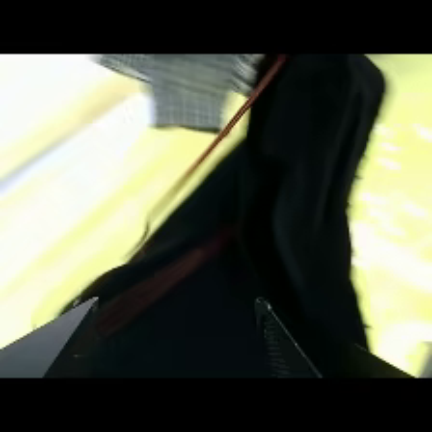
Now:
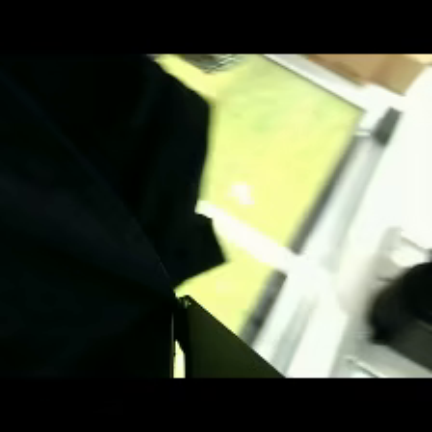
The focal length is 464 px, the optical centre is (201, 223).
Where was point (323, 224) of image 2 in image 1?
out of view
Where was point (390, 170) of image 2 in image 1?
out of view
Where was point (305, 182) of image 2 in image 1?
out of view
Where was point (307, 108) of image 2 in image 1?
out of view
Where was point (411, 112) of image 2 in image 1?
out of view
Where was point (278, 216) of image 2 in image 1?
out of view
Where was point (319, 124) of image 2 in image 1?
out of view
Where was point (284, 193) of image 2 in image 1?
out of view
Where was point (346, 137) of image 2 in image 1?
out of view
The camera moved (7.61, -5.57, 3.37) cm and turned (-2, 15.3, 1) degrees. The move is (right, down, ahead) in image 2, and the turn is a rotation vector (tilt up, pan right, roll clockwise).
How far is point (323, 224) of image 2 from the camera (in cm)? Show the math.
In image 1: out of view, so can't triangulate
Depth by eye ≈ 62.0 cm
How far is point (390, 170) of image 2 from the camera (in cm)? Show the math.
In image 1: out of view, so can't triangulate
Depth by eye ≈ 68.8 cm
